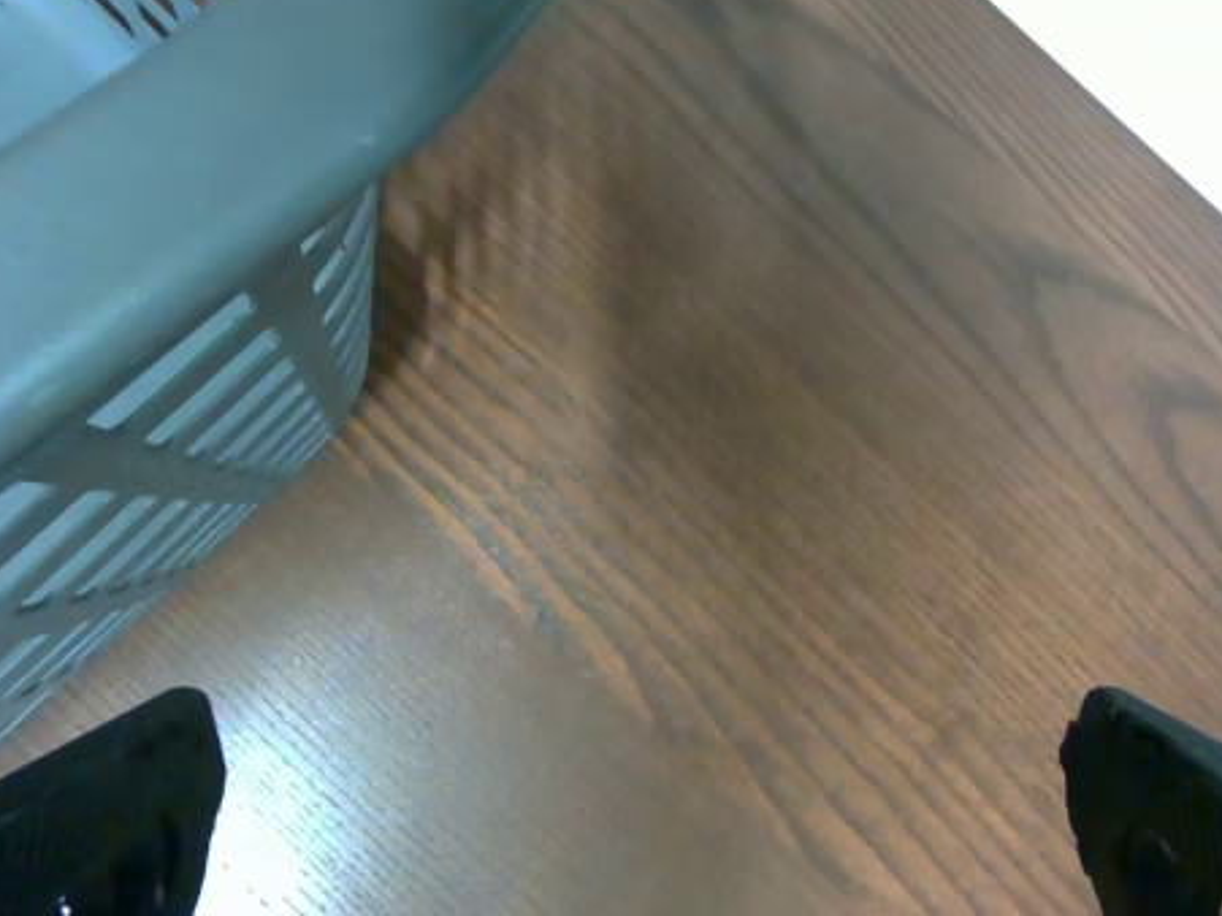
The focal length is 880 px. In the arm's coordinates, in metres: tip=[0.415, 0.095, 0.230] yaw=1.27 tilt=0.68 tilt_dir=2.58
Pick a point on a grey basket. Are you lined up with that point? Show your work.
Grey basket: pixel (71, 196)
Going straight down, the gripper lands at: (496, 643)
Gap right in the image ≈ -0.056 m
Gap up in the image ≈ 0.051 m
Image right, in the arm's axes = (cos(yaw), sin(yaw)) = (cos(1.27), sin(1.27)) = (0.296, 0.955)
Image up, in the arm's axes = (-sin(yaw), cos(yaw)) = (-0.955, 0.296)
Move = gap right × image right + gap up × image up = -0.056 × (0.296, 0.955) + 0.051 × (-0.955, 0.296) = (-0.065, -0.038) m
Goal = tip + move = (0.415, 0.095) + (-0.065, -0.038) = (0.350, 0.057) m
Distance to move = √((-0.065)² + (-0.038)²) = 0.075 m
Lined up (within 0.02 m)? 0.075 ≥ 0.02, so no
